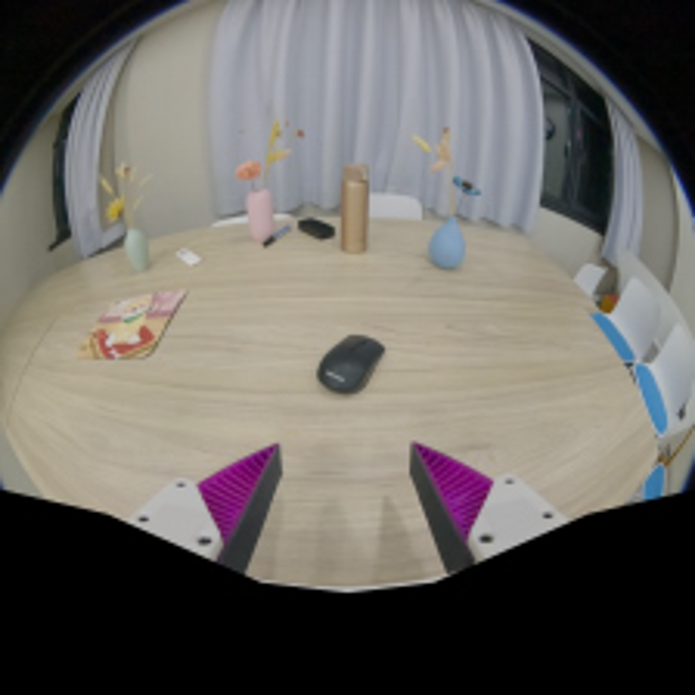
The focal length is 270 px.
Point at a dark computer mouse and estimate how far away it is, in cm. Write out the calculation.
Location: (345, 367)
Edges: (330, 352), (371, 375)
Apparent size = √((371 - 330)² + (375 - 352)²) = 47 px
Real size ≈ 5.8 cm
Distance from the camera = focal length · real size / apparent size = 270 · 5.8 / 47 = 33.3 cm
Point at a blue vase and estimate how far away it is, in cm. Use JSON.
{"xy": [448, 243], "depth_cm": 53.9}
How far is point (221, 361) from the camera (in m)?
0.36
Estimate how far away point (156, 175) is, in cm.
91.6
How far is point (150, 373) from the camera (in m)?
0.34
